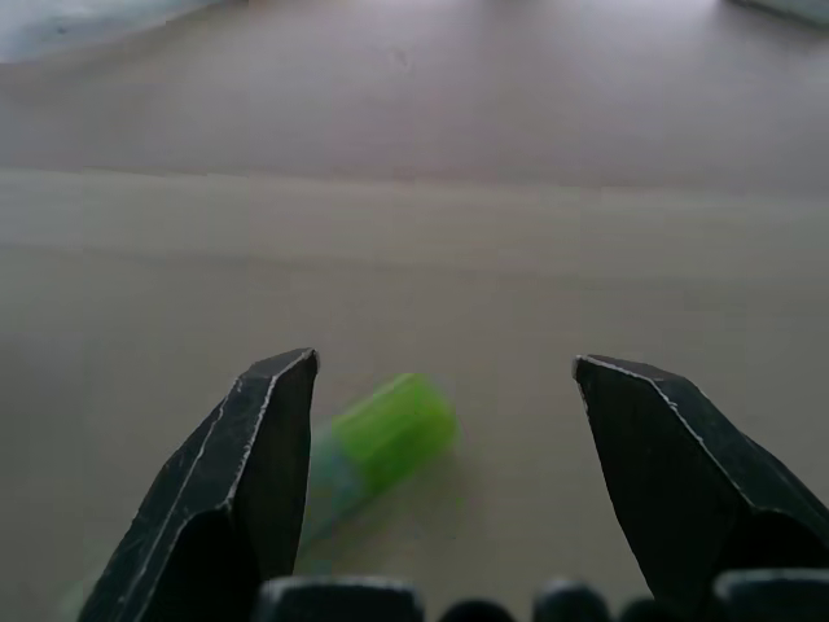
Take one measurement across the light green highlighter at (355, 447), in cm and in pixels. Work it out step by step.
Real size ≈ 2.3 cm
Opposite edges: (335, 419), (384, 488)
Apparent size = sqrt((384 - 335)^2 + (488 - 419)^2) = 85 px
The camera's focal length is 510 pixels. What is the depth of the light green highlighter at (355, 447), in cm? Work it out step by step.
Depth = focal length * real size / apparent size = 510 * 2.3 / 85 = 13.8 cm
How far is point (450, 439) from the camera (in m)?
0.144
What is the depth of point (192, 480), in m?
0.061
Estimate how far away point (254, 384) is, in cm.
7.5
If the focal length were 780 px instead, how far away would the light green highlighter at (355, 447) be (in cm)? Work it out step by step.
Depth = focal length * real size / apparent size = 780 * 2.3 / 85 = 21.1 cm
